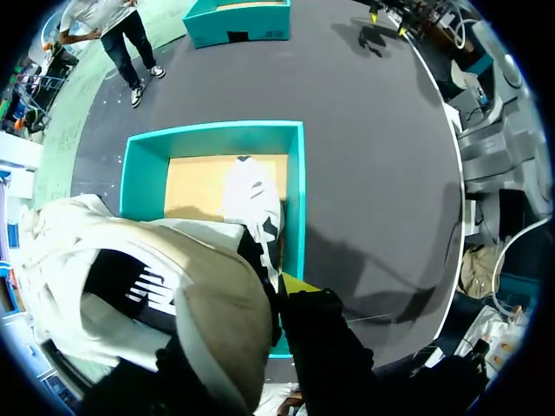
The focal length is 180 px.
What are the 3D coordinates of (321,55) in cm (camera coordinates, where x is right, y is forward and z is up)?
(14.6, 38.3, 44.5)

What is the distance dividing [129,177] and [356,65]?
25.32 inches

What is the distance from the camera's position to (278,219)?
31.5 cm

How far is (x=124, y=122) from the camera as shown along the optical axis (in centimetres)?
37.5

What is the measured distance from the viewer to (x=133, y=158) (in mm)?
254

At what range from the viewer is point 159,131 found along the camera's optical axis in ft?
0.782

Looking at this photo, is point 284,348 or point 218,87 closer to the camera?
point 284,348

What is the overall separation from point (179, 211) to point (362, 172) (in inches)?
16.33

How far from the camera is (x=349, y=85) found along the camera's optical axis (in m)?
0.379

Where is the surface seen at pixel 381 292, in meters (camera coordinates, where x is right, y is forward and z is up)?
(0.274, 0.362, -0.212)

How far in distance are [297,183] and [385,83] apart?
0.483m

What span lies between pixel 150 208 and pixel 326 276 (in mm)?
397

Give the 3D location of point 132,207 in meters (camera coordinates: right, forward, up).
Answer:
(-0.250, 0.262, 0.000)

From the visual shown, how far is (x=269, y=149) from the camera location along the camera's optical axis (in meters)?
0.340

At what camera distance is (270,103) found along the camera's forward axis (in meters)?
0.377

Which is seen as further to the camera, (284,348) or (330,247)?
(330,247)

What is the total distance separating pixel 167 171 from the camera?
37.0cm

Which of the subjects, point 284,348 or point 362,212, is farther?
point 362,212

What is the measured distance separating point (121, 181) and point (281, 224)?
1.010 feet

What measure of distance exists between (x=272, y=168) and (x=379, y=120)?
314 mm

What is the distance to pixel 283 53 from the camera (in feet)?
1.256
